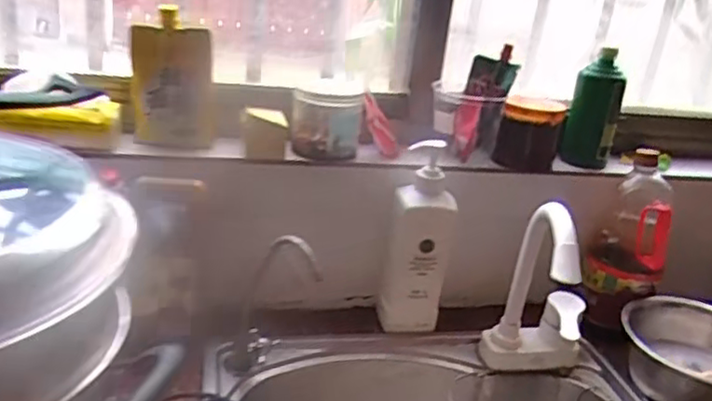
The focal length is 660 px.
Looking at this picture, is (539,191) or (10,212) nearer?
(10,212)

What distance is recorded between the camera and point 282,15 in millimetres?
983

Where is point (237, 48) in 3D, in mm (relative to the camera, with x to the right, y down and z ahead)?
(-180, -229, 1005)

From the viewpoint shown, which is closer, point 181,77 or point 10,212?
point 10,212

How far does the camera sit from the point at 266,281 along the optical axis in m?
0.973

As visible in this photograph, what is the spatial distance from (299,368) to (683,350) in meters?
0.542

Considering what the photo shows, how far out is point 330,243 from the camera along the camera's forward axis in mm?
977

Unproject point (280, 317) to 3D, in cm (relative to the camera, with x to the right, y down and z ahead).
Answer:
(-11.4, 17.7, 100.4)

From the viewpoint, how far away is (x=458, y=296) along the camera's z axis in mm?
1039

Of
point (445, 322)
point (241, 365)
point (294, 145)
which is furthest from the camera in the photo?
point (445, 322)

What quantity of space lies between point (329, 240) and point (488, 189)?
250 mm

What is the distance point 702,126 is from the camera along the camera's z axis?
1.171 meters

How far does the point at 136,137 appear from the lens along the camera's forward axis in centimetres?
95.2

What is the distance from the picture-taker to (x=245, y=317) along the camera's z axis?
3.218 feet

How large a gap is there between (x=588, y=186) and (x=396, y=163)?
1.076 feet

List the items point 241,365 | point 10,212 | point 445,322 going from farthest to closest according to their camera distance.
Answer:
1. point 445,322
2. point 241,365
3. point 10,212

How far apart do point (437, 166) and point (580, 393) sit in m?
0.375

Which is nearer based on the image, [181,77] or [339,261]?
[181,77]

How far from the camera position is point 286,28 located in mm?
1030

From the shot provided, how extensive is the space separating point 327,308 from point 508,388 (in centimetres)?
29.1

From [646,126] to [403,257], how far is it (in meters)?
0.508

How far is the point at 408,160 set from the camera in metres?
0.956

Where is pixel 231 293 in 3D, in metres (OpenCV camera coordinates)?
(-0.179, 0.133, 0.955)
